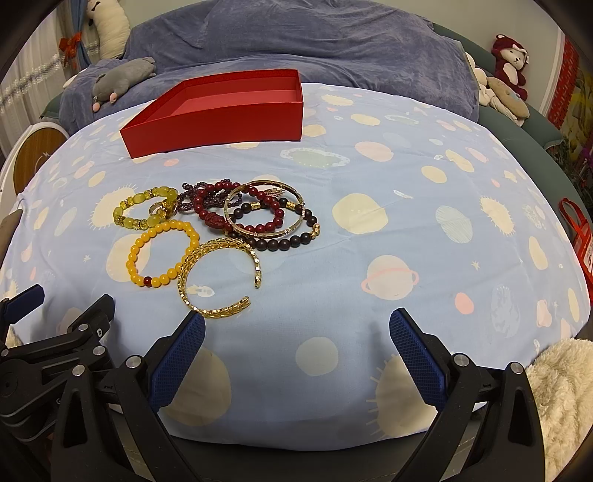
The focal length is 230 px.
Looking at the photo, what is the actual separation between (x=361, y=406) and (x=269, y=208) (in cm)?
15.9

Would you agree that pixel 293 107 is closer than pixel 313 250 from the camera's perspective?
No

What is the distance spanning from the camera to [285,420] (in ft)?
0.326

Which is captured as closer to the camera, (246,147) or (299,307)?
(299,307)

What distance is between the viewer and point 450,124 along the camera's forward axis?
365mm

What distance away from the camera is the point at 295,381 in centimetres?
11.3

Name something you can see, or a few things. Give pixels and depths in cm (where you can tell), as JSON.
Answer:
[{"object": "dark red bead bracelet", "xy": [213, 202]}, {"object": "orange bead bracelet", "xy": [161, 252]}, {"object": "thin gold bangle", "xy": [265, 211]}, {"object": "dark brown bead bracelet", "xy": [292, 237]}, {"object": "yellow-green bead bracelet", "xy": [142, 207]}, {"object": "gold open cuff", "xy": [219, 281], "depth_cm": 14.7}]

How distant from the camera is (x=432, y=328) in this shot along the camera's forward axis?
0.129 metres

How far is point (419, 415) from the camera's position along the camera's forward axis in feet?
0.316

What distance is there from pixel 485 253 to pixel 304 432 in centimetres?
21.3

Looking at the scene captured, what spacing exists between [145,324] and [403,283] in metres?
0.182

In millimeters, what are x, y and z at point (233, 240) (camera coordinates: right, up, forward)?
(-46, 7, 160)

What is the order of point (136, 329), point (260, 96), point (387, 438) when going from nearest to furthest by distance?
1. point (387, 438)
2. point (136, 329)
3. point (260, 96)

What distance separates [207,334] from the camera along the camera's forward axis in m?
0.126

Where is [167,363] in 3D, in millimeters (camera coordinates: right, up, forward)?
(-49, -43, 70)

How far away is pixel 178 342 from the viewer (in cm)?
8.1

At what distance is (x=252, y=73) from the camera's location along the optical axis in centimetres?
34.7

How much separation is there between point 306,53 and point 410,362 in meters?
1.334
